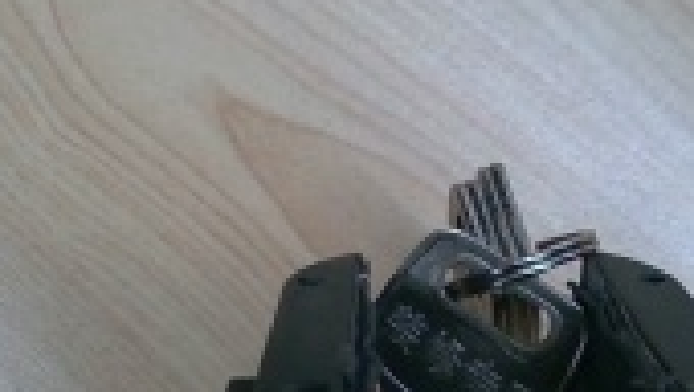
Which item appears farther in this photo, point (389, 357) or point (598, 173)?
point (598, 173)

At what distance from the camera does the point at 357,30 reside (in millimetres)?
164

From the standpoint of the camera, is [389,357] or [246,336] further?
[246,336]

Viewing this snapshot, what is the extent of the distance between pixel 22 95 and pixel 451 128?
0.078m

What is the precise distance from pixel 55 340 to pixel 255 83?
0.192ft

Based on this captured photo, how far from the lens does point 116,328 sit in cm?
16.1

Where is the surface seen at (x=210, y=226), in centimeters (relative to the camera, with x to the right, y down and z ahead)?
(-2.4, 0.6, 16.2)

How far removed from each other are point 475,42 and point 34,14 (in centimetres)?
8.0

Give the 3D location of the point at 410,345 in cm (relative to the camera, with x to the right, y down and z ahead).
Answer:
(0.7, 1.5, 9.0)

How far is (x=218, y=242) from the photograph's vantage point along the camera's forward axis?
0.161m

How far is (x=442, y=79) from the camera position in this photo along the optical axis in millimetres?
162

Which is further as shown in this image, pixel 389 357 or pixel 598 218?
pixel 598 218

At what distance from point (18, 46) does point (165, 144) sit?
33 millimetres

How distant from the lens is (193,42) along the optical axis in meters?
0.166

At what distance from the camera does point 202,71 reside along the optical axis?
165 millimetres

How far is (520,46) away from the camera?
0.162m

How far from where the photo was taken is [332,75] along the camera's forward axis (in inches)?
6.45

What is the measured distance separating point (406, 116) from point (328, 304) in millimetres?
76

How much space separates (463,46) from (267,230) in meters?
0.049

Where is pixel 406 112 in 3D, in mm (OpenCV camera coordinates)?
(11, -15, 162)

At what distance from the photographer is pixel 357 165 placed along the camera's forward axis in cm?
16.1
